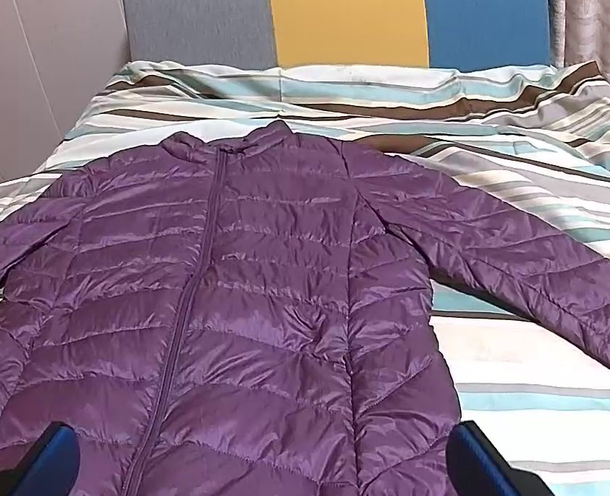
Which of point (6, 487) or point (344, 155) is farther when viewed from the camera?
point (344, 155)

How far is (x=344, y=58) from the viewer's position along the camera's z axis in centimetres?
105.0

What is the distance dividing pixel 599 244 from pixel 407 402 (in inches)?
14.32

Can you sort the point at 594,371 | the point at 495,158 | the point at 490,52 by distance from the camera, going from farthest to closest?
the point at 490,52 > the point at 495,158 > the point at 594,371

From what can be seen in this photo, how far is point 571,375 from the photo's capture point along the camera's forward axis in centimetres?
33.4

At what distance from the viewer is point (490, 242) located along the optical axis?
445 mm

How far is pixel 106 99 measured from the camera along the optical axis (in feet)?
3.073

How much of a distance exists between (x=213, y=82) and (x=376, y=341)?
0.872 meters

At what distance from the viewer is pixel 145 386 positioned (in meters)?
0.260

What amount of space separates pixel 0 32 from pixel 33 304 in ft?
5.001

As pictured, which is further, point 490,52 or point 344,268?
point 490,52

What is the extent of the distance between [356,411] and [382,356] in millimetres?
54

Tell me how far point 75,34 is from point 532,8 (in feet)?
4.718

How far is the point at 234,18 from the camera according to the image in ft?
3.299

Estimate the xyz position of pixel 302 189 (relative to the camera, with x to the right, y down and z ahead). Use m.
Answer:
(-0.003, -0.068, 0.510)

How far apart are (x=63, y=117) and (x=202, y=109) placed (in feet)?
3.098

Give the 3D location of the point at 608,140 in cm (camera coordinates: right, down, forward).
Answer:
(67.2, -25.6, 79.2)

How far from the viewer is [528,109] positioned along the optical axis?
3.117 ft

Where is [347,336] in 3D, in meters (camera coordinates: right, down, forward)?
(0.032, 0.066, 0.329)

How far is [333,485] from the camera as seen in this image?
21.7 cm

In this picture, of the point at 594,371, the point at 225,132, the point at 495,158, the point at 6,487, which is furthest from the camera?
the point at 225,132

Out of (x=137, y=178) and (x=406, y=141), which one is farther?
(x=406, y=141)

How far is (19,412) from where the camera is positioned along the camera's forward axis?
9.39 inches
